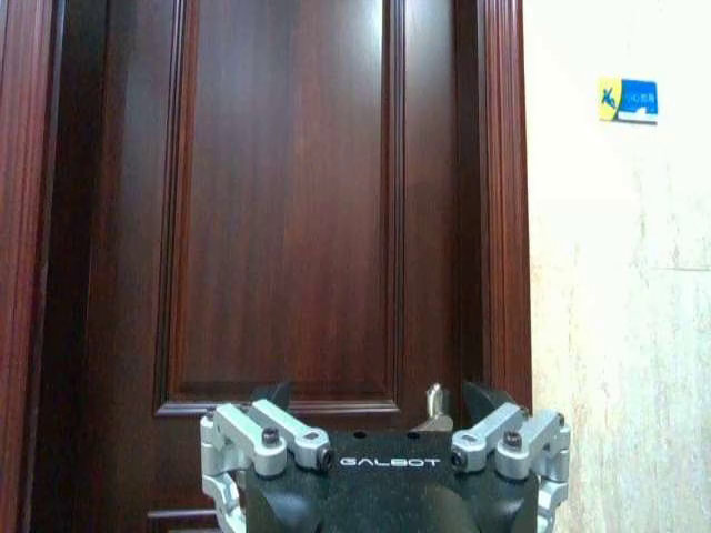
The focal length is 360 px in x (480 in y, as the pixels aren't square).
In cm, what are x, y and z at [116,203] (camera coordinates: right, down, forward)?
(-43.4, -9.0, 63.7)

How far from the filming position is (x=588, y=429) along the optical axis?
0.595 meters

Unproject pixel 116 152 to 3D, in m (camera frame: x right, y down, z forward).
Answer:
(-0.438, -0.159, 0.644)

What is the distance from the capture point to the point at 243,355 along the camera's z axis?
0.641 m

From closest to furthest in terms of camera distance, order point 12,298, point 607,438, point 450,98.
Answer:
point 12,298
point 607,438
point 450,98

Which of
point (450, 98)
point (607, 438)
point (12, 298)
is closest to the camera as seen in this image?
point (12, 298)

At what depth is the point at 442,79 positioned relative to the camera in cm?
72.3

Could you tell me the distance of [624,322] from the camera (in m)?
0.617

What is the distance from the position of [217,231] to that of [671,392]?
0.815 metres

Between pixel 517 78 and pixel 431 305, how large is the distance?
333 millimetres

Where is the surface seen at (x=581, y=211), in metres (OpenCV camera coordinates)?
(0.385, -0.078, 0.630)

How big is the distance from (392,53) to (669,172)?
533mm

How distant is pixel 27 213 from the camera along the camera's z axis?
1.724 feet

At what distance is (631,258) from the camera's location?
62.9 cm

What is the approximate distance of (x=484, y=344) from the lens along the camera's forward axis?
1.933 ft

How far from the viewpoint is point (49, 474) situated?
0.537 m

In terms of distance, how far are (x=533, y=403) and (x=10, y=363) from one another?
78.3cm

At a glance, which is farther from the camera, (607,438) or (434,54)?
(434,54)

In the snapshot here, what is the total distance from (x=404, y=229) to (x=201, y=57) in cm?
45.7

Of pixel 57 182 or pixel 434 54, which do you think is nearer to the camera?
pixel 57 182

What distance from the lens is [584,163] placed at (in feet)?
2.099

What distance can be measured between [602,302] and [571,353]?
0.291 feet

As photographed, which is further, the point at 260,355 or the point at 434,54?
the point at 434,54
